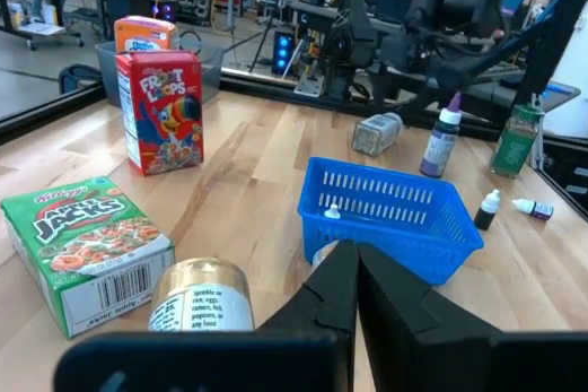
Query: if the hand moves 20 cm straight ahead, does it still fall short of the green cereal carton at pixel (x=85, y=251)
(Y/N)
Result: N
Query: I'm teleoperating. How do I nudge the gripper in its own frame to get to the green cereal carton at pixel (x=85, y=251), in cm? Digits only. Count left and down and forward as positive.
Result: (17.6, 6.9, 12.6)
